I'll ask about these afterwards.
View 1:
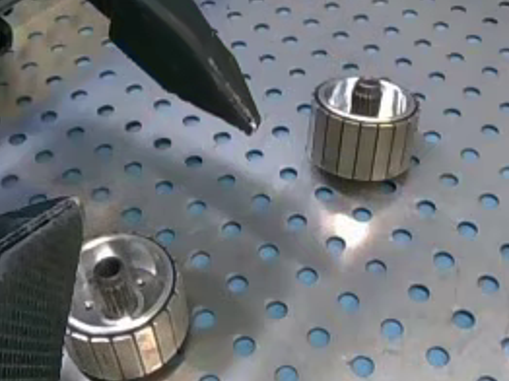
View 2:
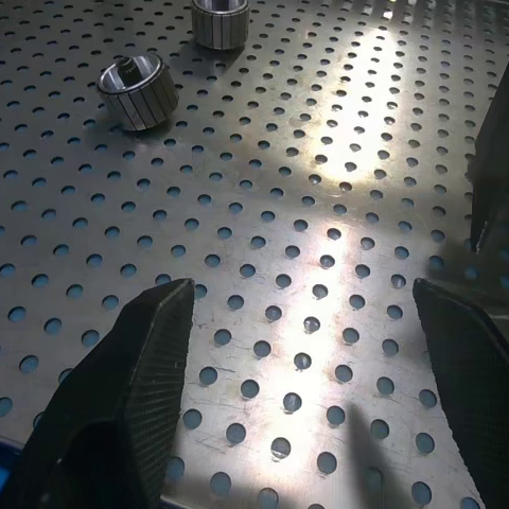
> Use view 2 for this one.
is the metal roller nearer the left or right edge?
left
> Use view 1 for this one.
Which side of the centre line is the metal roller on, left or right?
right
